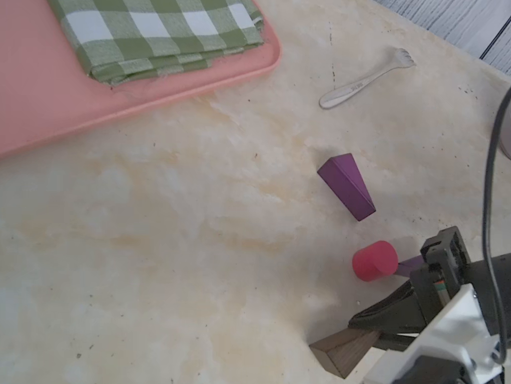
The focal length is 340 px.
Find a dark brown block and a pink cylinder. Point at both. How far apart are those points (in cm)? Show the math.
Dark brown block: pixel (339, 350), depth ≈ 25.6 cm
Pink cylinder: pixel (376, 260), depth ≈ 29.5 cm
Difference across the image ≈ 7.0 cm
Depth difference = 29.5 - 25.6 = 3.9 cm
Total distance = √(difference across the image² + depth difference²) = √(7.0² + 3.9²) = 8.0 cm
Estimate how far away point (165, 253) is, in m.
0.25
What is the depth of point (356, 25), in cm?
44.0
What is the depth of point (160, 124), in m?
0.28
